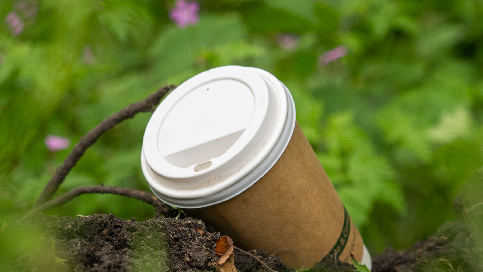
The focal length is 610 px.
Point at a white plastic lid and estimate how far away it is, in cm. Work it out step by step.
Location: (216, 136)
Endpoints: (150, 187), (283, 85)
Size in pixels = √((283 - 150)² + (187 - 85)²) = 168 px
Physical size ≈ 8.7 cm
Distance = focal length · physical size / size in pixels = 610 · 8.7 / 168 = 31.6 cm
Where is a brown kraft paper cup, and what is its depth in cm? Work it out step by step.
Location: (289, 211)
Endpoints: (185, 210), (353, 223)
Size in pixels = √((353 - 185)² + (223 - 210)²) = 169 px
Physical size ≈ 9.4 cm
Distance = focal length · physical size / size in pixels = 610 · 9.4 / 169 = 33.9 cm
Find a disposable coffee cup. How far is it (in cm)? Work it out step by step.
Location: (247, 168)
Endpoints: (167, 95), (369, 265)
Size in pixels = √((369 - 167)² + (265 - 95)²) = 264 px
Physical size ≈ 14.1 cm
Distance = focal length · physical size / size in pixels = 610 · 14.1 / 264 = 32.6 cm
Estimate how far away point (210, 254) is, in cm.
31.6
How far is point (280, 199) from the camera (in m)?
0.329
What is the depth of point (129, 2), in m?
0.500
